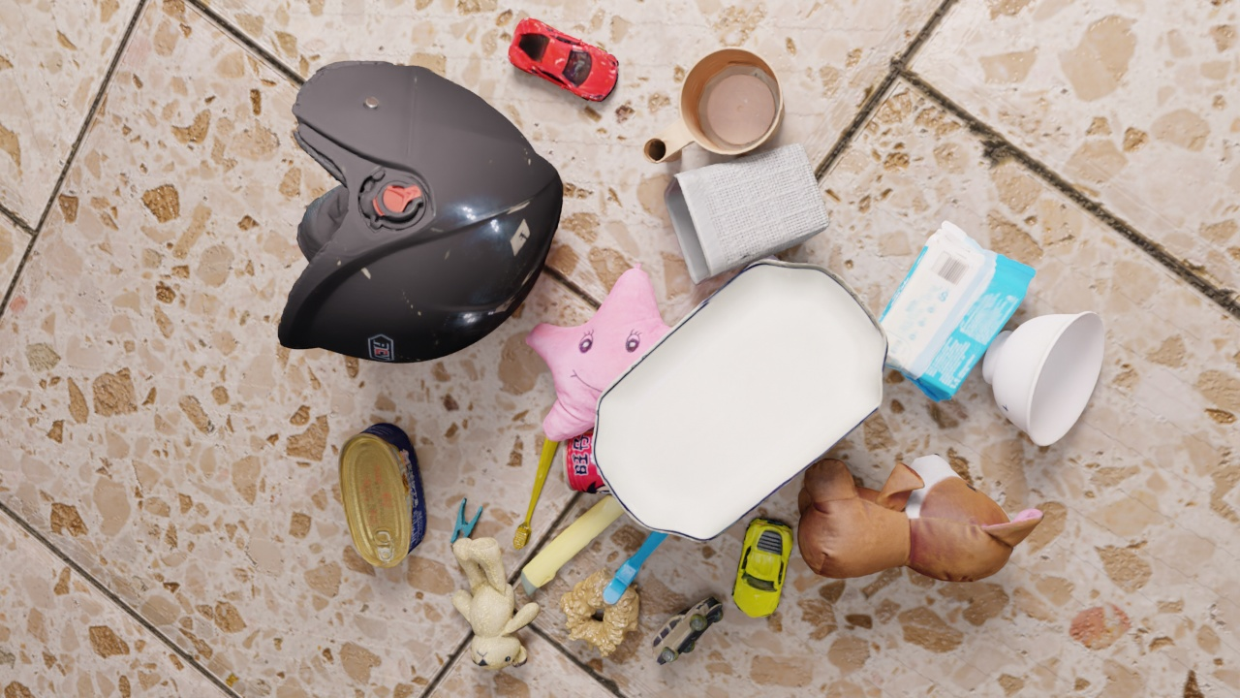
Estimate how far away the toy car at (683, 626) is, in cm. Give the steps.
Endpoints: (656, 661), (717, 599)
Real size ≈ 8.8 cm
Apparent size = sqrt((717 - 656)^2 + (661 - 599)^2) = 87 px
Focal length ≈ 890 px
Depth = focal length * real size / apparent size = 890 * 8.8 / 87 = 90.0 cm
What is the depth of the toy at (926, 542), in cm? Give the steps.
Endpoints: (799, 513), (1041, 519)
Real size ≈ 21.8 cm
Apparent size = sqrt((1041 - 799)^2 + (519 - 513)^2) = 242 px
Depth = focal length * real size / apparent size = 890 * 21.8 / 242 = 80.2 cm
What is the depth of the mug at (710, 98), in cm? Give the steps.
Endpoints: (649, 139), (768, 139)
Real size ≈ 10.3 cm
Apparent size = 768 - 649 = 119 px
Depth = focal length * real size / apparent size = 890 * 10.3 / 119 = 77.0 cm
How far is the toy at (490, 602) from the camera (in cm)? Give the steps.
Endpoints: (470, 538), (514, 666)
Real size ≈ 14.2 cm
Apparent size = sqrt((514 - 470)^2 + (666 - 538)^2) = 135 px
Depth = focal length * real size / apparent size = 890 * 14.2 / 135 = 93.6 cm
